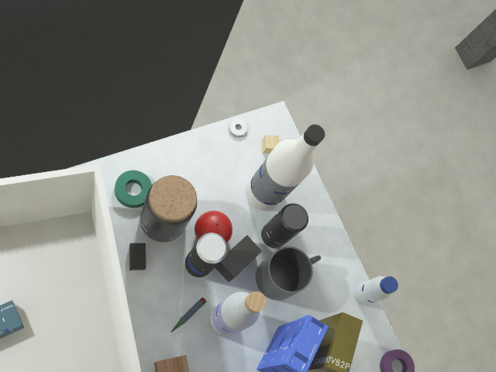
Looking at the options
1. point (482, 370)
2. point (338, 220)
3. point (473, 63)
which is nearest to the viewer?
point (338, 220)

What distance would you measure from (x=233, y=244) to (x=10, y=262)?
1.324 feet

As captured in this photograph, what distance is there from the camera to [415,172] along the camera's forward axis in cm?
248.0

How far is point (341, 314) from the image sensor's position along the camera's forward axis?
1028 millimetres

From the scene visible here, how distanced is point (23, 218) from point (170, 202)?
268 mm

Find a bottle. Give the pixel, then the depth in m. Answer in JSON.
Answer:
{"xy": [284, 170], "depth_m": 1.057}

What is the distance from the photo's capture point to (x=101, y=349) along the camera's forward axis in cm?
107.6

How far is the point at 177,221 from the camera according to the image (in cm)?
104.4

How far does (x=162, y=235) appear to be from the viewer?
1.114 metres

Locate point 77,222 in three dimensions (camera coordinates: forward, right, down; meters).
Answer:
(1.135, -0.312, 0.067)

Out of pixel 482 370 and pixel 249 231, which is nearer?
pixel 249 231

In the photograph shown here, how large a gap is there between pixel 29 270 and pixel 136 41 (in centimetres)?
54.6

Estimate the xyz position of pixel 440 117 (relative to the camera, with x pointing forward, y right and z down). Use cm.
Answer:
(259.8, 80.4, -28.6)

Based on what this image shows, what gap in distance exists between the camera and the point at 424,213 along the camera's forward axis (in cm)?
242.8

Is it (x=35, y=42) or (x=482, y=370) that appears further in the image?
(x=482, y=370)

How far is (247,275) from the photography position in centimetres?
118.7

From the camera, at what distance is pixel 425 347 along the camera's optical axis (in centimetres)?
224.9

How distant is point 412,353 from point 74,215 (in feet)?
4.989

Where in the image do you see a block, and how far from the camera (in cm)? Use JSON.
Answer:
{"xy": [137, 256], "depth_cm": 112.4}
